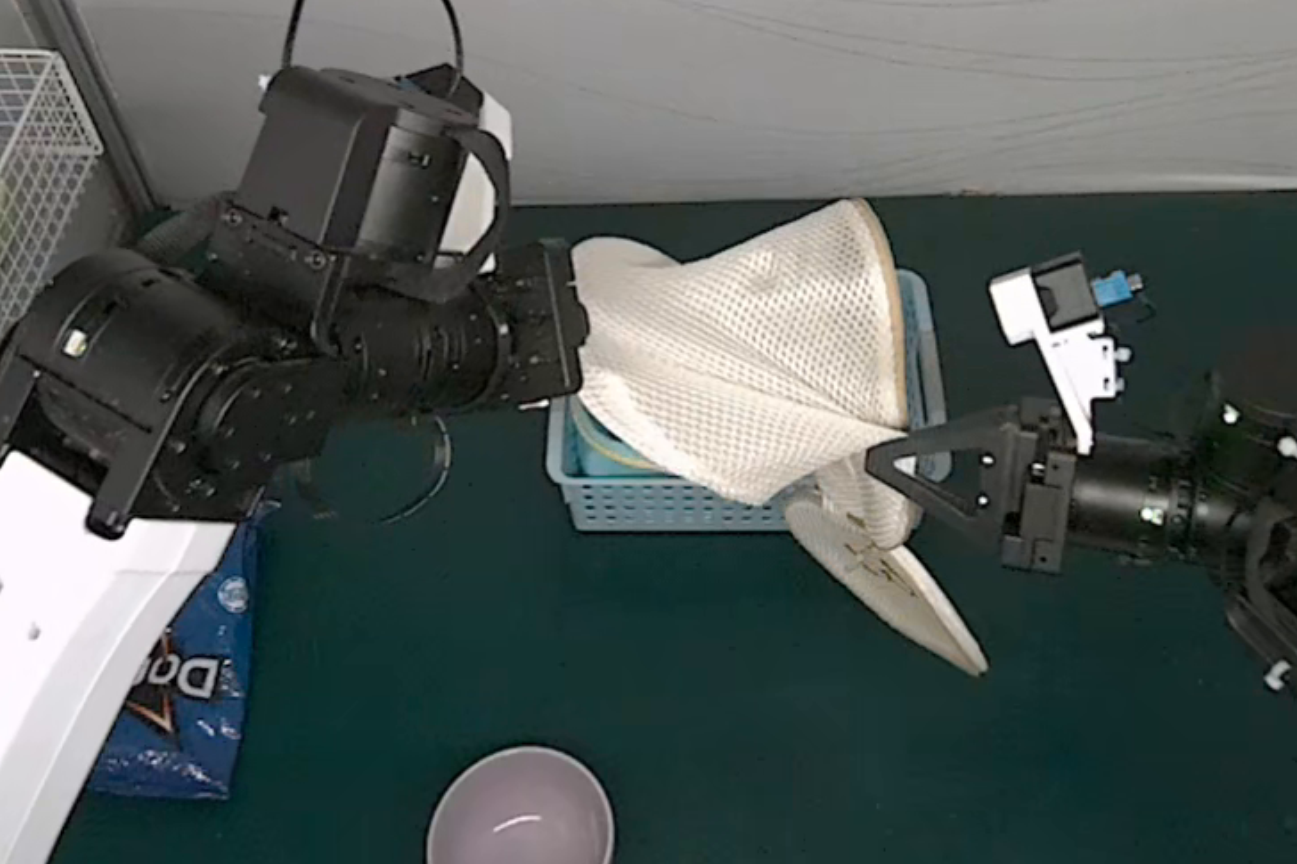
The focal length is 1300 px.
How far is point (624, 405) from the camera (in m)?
0.62
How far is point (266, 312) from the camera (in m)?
0.43
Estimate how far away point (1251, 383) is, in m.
0.56
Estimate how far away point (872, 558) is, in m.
0.74
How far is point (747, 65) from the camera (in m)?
1.14
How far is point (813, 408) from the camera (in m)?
0.66
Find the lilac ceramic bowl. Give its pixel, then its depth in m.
(522, 841), 0.854 m
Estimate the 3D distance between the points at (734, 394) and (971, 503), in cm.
13.7
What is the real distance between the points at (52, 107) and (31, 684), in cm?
49.3
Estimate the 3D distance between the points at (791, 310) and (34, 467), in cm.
37.4
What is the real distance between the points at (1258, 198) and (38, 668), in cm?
114.2
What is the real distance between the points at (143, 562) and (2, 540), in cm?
4.7
